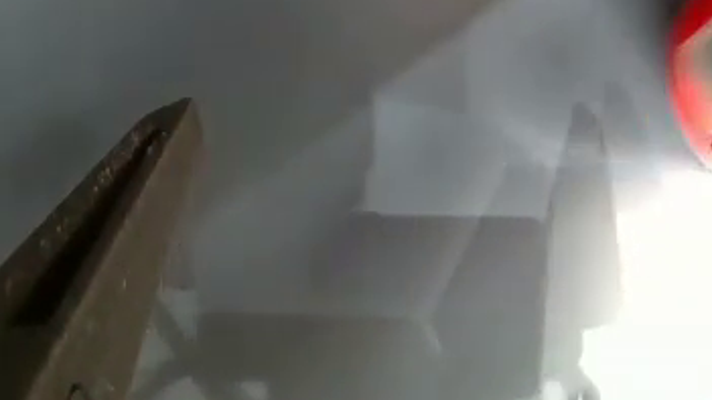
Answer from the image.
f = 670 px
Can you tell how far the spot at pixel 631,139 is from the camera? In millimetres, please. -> Measured from the camera, the spot at pixel 631,139 is 171mm away.
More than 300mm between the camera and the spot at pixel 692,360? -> no
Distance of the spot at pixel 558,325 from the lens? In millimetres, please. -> The spot at pixel 558,325 lies at roughly 165mm from the camera.
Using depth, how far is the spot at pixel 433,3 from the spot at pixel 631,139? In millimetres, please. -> Going straight from the spot at pixel 433,3 to the spot at pixel 631,139 covers 65mm.
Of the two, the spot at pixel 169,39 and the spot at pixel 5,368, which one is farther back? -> From the camera's viewpoint, the farther of the spot at pixel 169,39 and the spot at pixel 5,368 is the spot at pixel 169,39.
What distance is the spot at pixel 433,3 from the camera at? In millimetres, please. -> The spot at pixel 433,3 lies at roughly 180mm from the camera.
